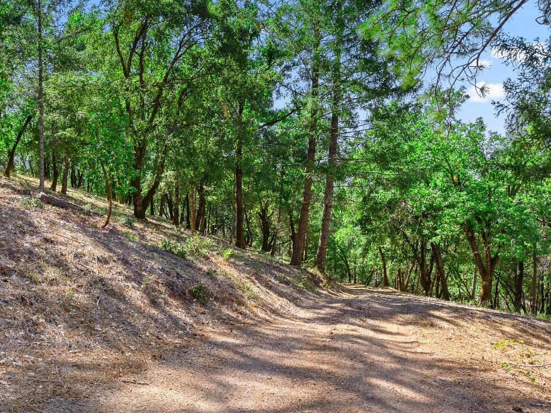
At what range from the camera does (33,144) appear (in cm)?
1634

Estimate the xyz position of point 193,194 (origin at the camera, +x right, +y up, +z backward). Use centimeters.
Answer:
(-408, 58, -1880)

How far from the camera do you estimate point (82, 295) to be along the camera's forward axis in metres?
5.49

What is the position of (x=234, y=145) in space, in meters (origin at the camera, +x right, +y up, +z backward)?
(-1.74, 2.46, -15.75)

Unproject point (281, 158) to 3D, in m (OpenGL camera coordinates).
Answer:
(0.15, 1.93, -16.05)

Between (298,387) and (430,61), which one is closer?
(298,387)

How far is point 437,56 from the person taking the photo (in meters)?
6.07

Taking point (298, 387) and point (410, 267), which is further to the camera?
point (410, 267)

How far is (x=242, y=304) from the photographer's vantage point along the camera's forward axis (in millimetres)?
8762

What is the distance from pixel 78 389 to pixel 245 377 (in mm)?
1825

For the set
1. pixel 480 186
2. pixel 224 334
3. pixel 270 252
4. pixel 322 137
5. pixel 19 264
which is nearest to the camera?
pixel 19 264

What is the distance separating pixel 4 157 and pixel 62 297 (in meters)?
37.9

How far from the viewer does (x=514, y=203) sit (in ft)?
58.4

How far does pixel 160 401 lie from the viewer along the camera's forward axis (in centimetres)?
348

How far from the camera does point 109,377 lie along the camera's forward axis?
155 inches

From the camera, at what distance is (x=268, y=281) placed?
38.6 feet

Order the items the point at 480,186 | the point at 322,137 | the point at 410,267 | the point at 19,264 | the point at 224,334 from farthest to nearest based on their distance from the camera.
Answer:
the point at 410,267 > the point at 480,186 > the point at 322,137 > the point at 224,334 > the point at 19,264

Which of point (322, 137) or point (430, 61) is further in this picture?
point (322, 137)

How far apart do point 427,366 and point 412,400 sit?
1.36m

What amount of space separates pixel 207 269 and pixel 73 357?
5433 mm

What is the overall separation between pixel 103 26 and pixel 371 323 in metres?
15.6

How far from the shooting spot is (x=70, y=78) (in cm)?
997

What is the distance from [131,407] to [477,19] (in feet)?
20.1
